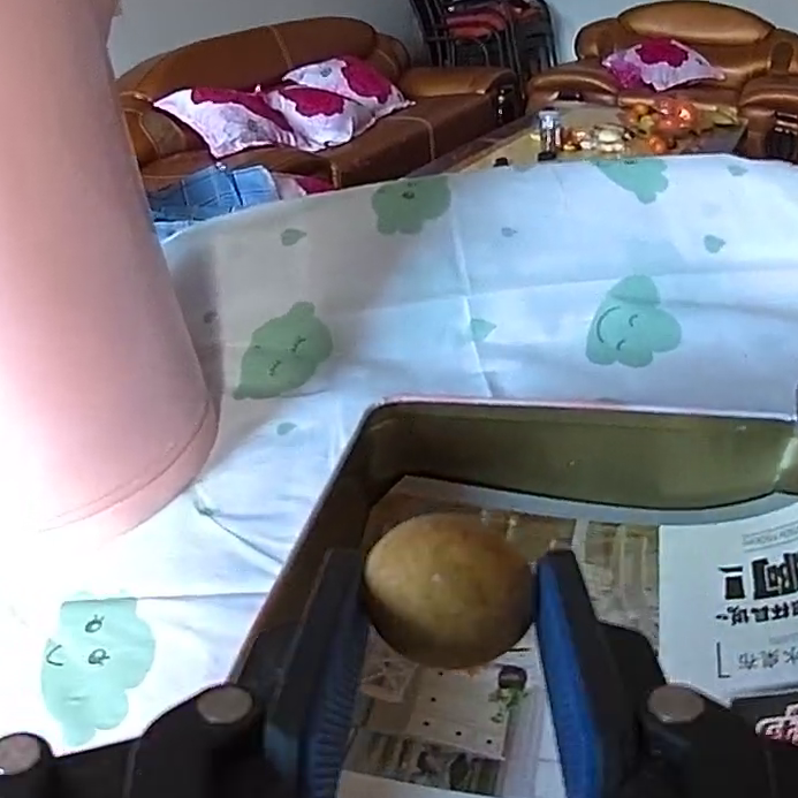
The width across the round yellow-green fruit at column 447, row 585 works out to 2.6 centimeters.
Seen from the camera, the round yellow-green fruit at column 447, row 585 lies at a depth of 10.5 centimeters.
